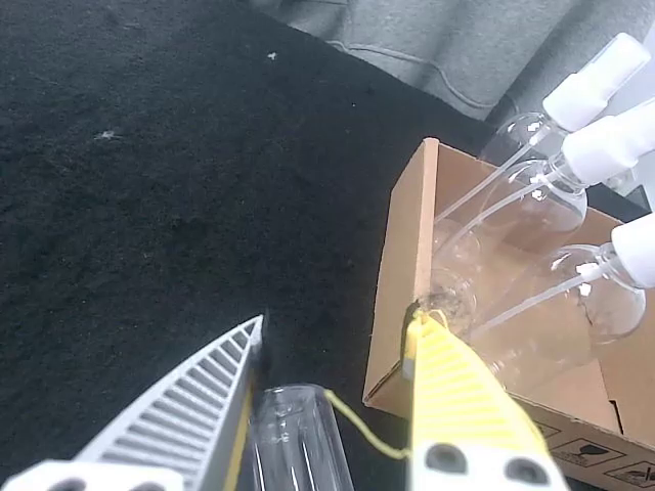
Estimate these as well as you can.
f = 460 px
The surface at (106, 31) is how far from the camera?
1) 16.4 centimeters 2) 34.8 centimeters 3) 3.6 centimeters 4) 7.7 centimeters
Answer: 2
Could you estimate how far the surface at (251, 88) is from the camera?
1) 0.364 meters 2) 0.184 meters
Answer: 1
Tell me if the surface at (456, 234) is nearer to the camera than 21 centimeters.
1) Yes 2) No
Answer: 2
